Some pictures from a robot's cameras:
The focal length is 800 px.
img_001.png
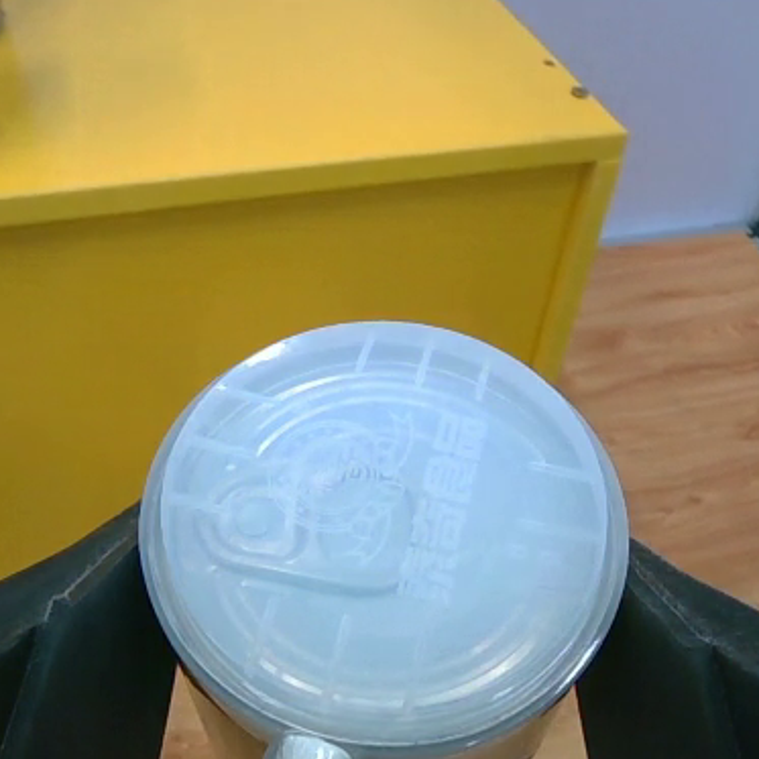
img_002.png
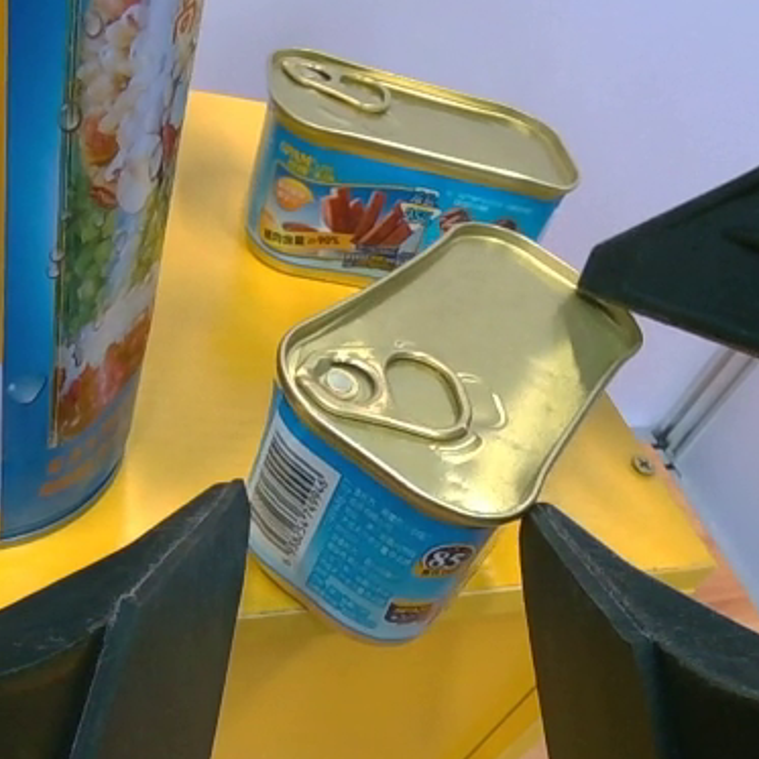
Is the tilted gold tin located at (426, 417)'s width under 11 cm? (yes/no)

Yes

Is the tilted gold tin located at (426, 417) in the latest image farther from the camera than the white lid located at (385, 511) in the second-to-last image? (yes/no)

Yes

